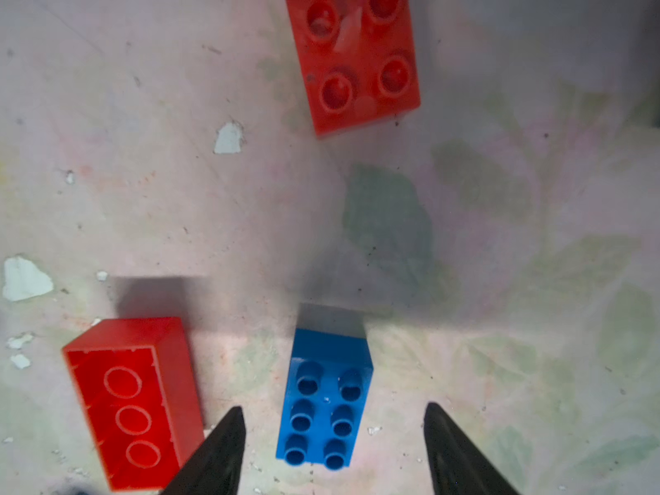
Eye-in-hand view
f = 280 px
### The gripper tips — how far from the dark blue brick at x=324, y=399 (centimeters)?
1.4

